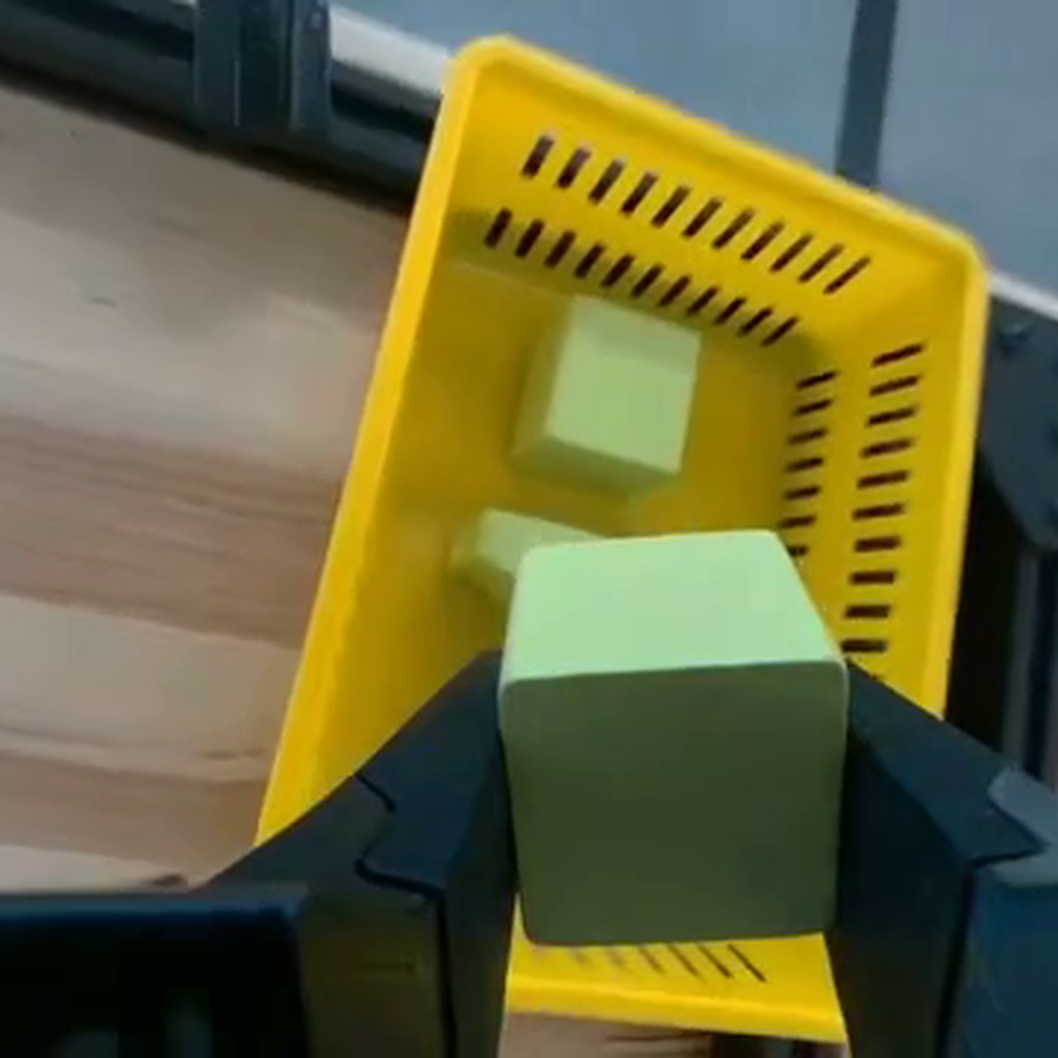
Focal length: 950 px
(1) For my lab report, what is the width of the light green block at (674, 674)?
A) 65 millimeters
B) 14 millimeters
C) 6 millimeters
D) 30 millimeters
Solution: D) 30 millimeters
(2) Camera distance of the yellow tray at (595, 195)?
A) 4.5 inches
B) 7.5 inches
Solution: B) 7.5 inches
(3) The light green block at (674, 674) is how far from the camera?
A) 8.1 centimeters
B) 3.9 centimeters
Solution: A) 8.1 centimeters
